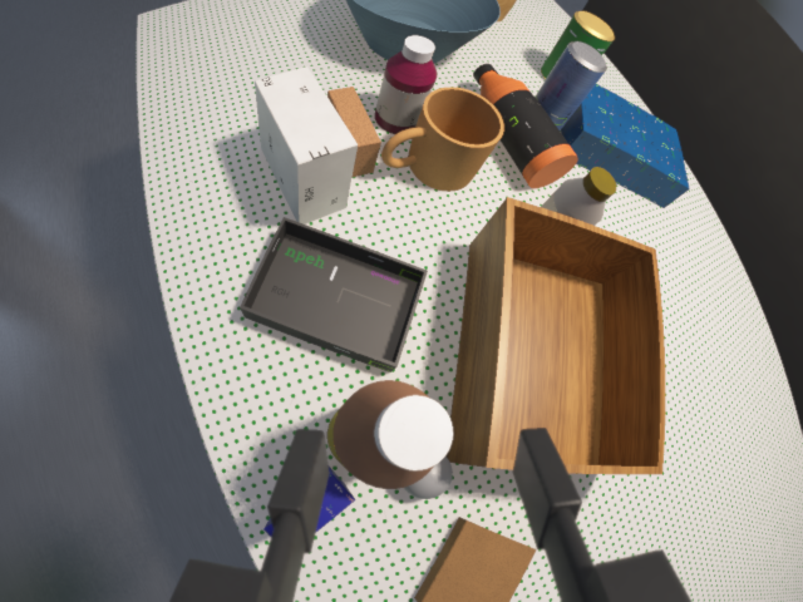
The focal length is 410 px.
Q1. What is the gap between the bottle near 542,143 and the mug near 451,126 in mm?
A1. 34

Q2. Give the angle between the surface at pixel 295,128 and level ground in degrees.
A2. 0

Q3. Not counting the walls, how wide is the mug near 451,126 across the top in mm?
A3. 75

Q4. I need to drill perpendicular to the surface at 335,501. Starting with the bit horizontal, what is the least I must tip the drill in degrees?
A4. 90

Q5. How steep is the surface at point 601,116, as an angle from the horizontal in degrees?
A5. 0

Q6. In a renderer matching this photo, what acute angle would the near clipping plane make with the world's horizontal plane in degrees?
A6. 22

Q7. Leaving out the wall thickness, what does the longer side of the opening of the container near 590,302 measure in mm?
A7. 200

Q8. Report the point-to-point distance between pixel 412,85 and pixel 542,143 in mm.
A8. 152

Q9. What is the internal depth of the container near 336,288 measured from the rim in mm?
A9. 26

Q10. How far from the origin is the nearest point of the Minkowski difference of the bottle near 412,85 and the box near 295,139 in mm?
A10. 83

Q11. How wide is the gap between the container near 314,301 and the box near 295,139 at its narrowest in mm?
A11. 10

